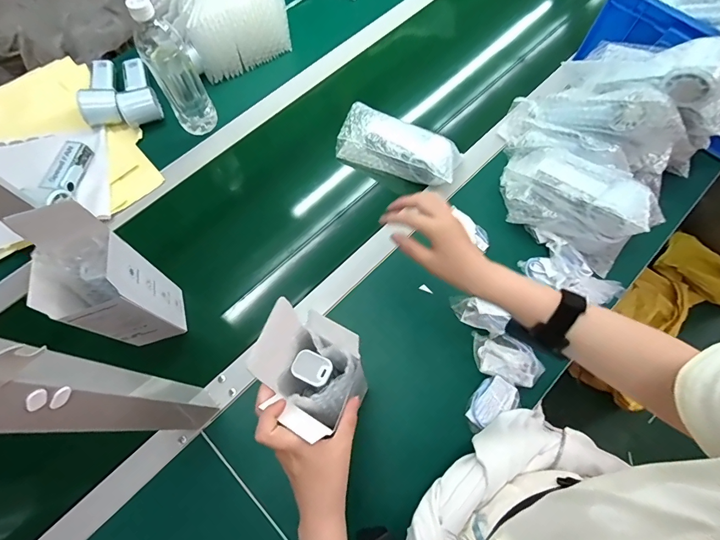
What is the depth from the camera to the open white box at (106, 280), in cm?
47.0
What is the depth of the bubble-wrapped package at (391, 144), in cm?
66.0
